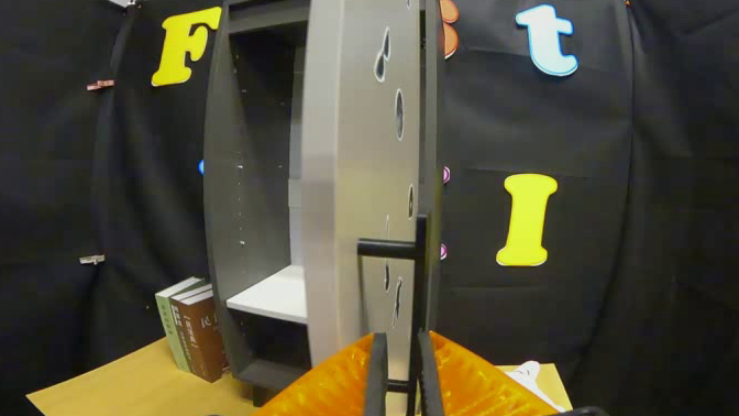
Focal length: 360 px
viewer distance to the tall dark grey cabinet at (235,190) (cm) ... 63
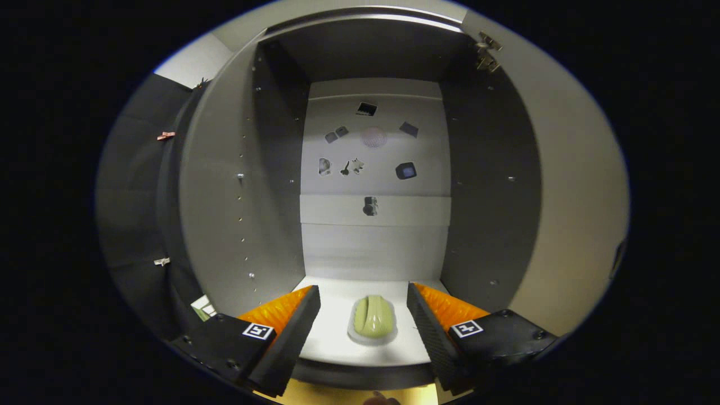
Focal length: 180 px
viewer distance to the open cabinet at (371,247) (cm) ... 40
